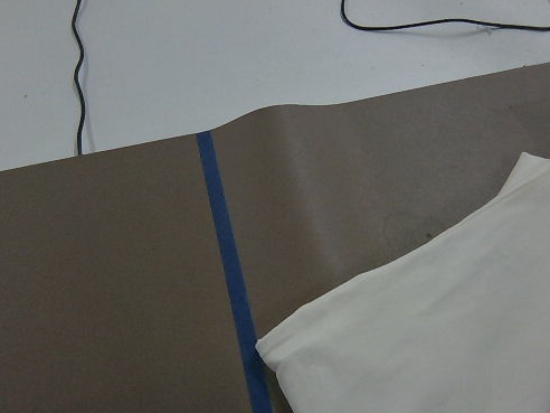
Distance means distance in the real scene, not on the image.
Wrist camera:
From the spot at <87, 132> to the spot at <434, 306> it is 14.4 inches.
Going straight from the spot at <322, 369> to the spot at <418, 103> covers 8.0 inches.
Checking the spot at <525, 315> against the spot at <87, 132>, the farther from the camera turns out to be the spot at <87, 132>.
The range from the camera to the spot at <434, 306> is 11.5 inches.
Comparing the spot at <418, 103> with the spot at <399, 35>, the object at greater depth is the spot at <399, 35>.
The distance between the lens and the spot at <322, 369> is 10.8 inches.
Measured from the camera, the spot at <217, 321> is 11.5 inches away.
